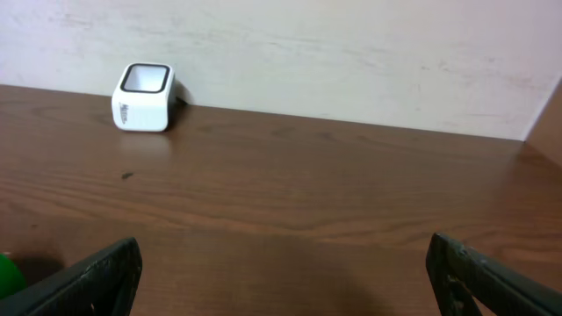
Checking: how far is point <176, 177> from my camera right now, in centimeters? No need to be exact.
Approximately 39 cm.
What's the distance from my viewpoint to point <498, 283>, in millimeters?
I'd say 64 mm.
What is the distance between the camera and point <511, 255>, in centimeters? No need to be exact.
Around 33 cm.
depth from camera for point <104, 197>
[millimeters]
It's 342 mm away.
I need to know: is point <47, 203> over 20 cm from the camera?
yes
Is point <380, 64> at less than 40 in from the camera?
yes
